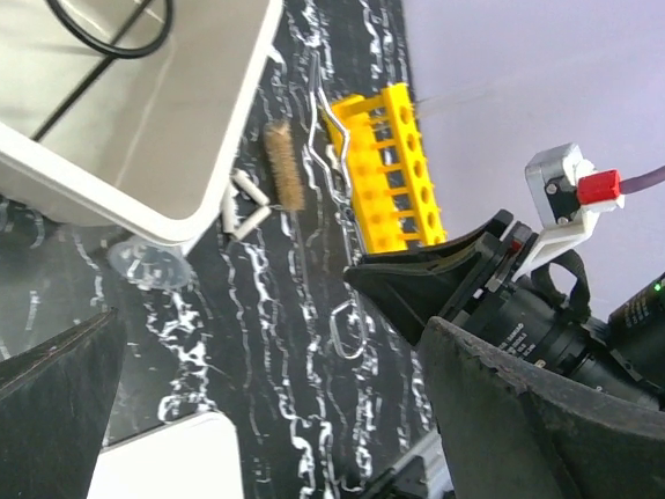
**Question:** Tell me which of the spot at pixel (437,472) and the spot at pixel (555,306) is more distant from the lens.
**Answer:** spot at pixel (437,472)

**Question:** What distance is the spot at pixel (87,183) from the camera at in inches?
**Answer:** 8.8

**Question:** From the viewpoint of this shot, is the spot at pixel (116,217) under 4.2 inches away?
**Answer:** Nope

